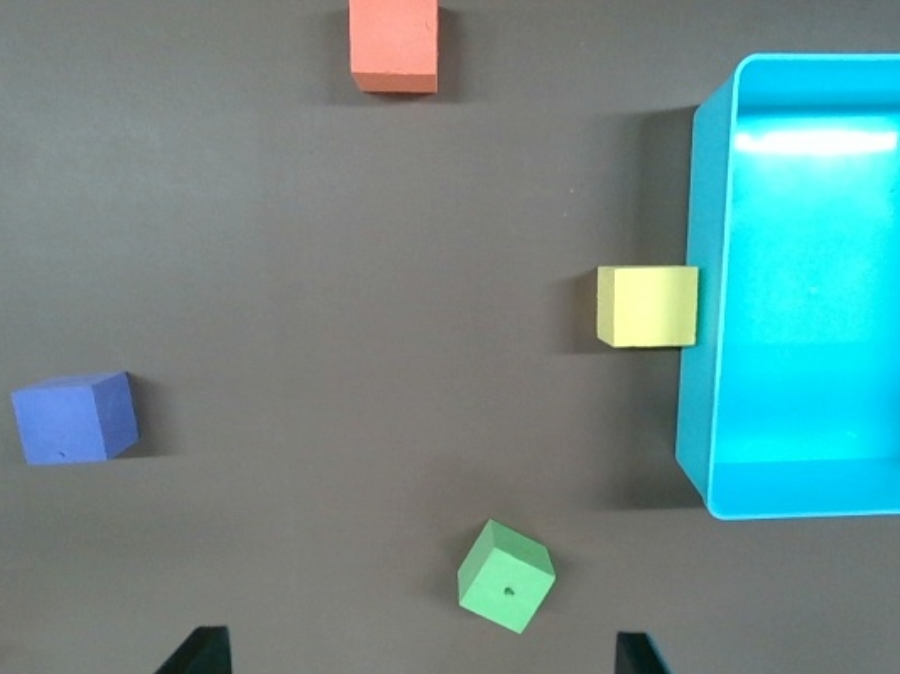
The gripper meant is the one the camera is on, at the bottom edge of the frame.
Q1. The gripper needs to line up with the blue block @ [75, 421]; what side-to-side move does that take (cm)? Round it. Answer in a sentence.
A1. The sideways correction needed to align the end effector with the blue block @ [75, 421] is 29 cm to the left.

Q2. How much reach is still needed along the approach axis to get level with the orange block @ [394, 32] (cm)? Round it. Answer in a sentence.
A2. Along the tool axis, the orange block @ [394, 32] sits beyond the tool tip by 31 cm.

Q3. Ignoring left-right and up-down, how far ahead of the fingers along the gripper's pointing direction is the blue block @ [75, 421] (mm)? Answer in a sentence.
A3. The approach depth from the fingertips to the blue block @ [75, 421] is about 339 mm.

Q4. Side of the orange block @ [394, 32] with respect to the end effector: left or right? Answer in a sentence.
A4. To bring the tool in line with the orange block @ [394, 32], nudge it left.

